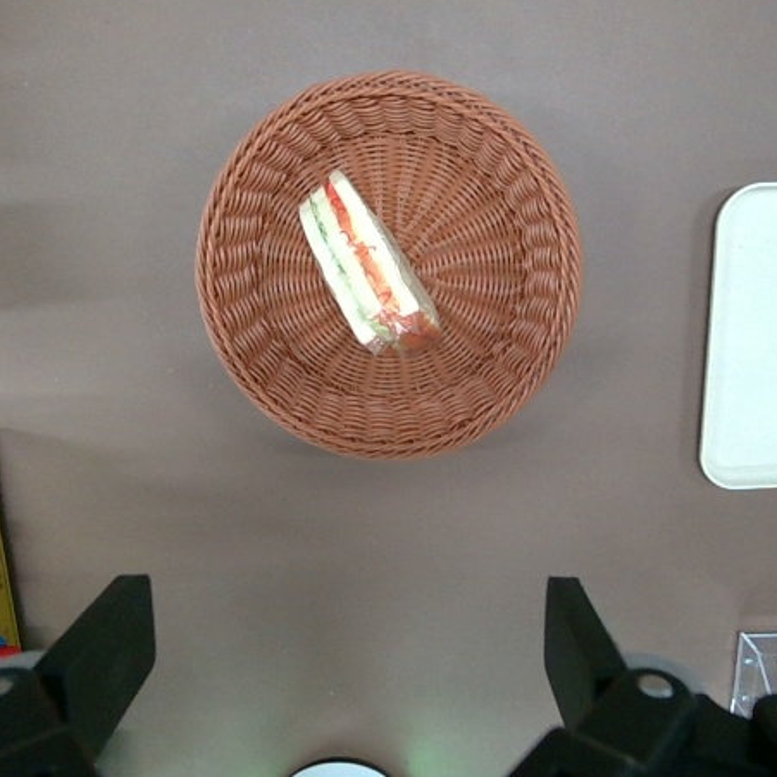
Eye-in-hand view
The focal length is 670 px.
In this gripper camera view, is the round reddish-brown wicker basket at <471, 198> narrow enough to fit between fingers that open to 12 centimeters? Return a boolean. False
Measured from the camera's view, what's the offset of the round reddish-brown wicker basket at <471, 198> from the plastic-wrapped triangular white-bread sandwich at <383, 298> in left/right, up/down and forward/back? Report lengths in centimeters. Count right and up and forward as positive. 6.6, 8.8, 8.6
